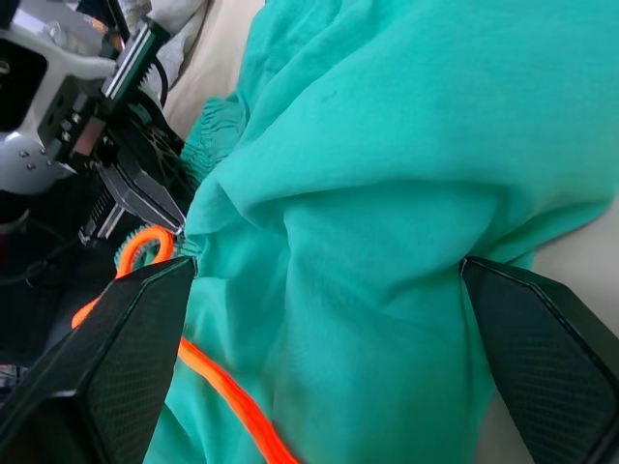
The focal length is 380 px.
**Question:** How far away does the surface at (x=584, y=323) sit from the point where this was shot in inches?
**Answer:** 2.5 in

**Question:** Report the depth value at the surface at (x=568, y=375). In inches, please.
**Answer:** 2.5 in

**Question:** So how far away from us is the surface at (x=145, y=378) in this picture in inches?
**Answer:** 2.8 in

